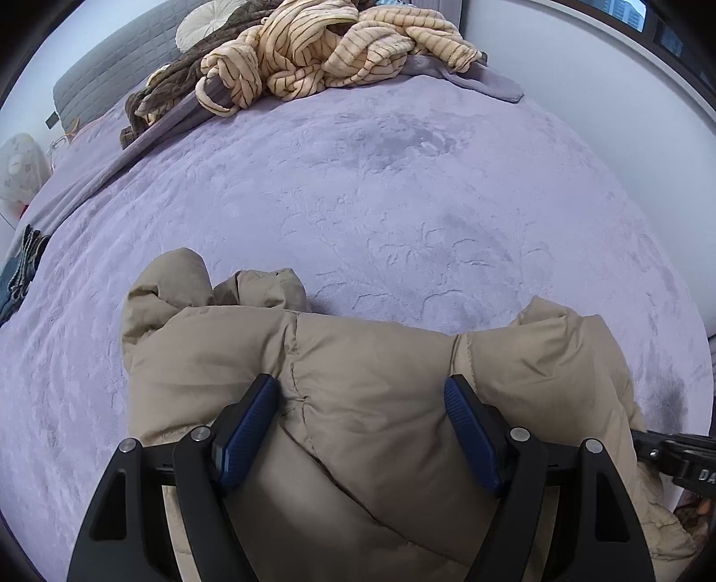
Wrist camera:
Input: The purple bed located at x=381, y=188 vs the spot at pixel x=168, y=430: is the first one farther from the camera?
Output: yes
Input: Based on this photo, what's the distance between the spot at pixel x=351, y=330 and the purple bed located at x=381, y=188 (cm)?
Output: around 18.4 centimeters
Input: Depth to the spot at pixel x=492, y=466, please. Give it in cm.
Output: around 6.2 centimeters
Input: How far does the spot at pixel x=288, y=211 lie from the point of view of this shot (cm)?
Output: around 25.1 centimeters
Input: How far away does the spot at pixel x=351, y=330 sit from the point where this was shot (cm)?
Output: around 13.0 centimeters
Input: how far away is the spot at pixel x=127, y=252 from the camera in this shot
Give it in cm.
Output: around 25.7 centimeters
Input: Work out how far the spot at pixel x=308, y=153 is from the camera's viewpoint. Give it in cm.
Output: around 29.2 centimeters
